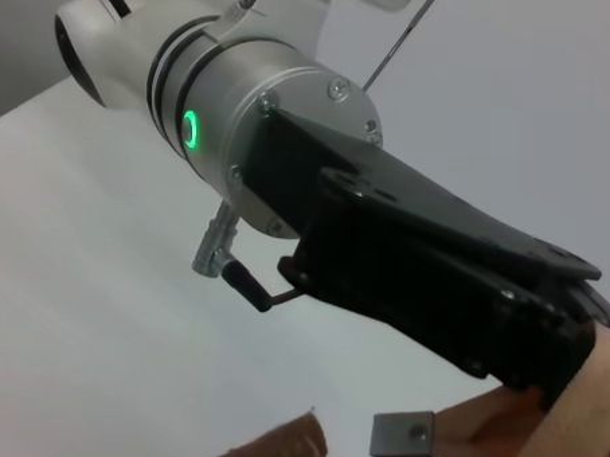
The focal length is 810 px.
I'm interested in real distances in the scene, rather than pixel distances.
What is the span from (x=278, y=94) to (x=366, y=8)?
15.72 inches

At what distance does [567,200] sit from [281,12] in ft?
1.425

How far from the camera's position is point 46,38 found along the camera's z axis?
0.720 m

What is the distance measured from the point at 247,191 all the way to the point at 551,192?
17.63 inches

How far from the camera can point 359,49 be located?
0.643 meters

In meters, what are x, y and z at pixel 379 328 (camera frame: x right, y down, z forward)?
(0.058, 0.078, 0.626)

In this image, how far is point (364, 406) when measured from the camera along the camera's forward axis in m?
0.551

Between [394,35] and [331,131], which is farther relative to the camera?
[394,35]

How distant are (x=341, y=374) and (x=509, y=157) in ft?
0.739

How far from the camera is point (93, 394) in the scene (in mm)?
435

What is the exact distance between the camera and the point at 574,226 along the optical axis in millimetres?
656

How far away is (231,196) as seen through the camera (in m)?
0.259

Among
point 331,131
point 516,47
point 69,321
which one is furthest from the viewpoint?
point 516,47

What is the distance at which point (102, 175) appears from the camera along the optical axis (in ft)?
1.873

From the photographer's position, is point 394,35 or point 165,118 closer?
point 165,118

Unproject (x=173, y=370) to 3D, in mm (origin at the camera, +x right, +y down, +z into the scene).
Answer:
(-77, 84, 479)

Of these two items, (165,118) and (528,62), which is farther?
(528,62)

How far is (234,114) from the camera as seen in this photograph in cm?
25.0

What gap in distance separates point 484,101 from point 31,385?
1.288 ft

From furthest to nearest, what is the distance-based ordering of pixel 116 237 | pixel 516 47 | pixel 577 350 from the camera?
pixel 516 47
pixel 116 237
pixel 577 350

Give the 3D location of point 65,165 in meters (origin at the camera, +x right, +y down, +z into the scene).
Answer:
(-0.161, -0.042, 0.556)

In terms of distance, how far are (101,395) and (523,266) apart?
0.309 meters

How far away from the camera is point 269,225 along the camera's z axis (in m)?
0.265
